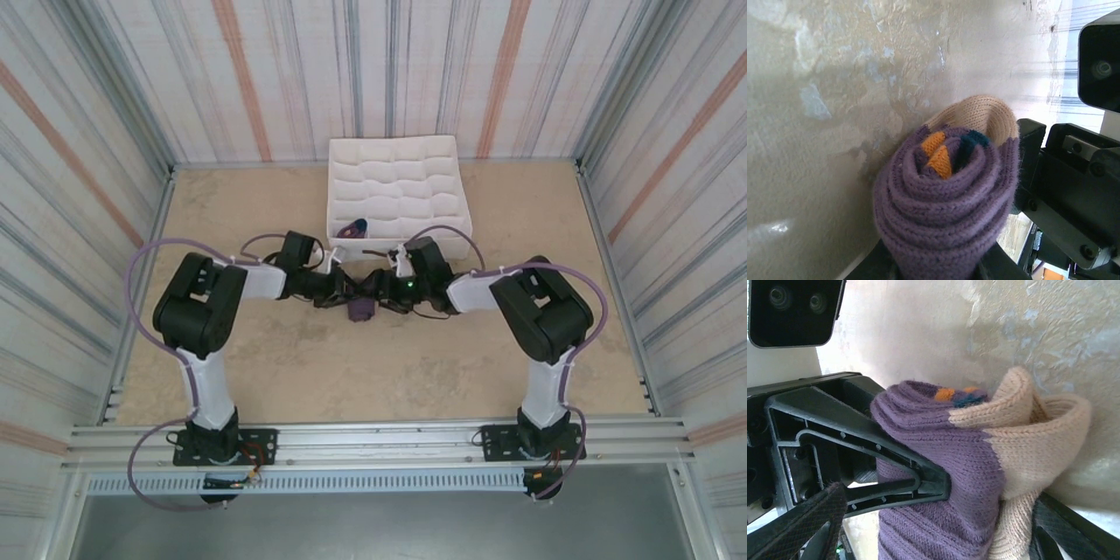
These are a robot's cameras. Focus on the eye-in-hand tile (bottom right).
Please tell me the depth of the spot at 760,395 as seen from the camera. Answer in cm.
The depth is 9.0 centimeters.
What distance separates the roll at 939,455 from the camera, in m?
Roughly 0.079 meters.
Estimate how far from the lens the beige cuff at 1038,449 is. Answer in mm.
The depth is 63 millimeters.
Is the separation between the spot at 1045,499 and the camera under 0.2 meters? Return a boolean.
True
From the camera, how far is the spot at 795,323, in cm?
Roughly 10.0 centimeters.
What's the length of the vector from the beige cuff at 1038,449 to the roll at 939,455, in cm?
Around 3.1 centimeters, point to point.
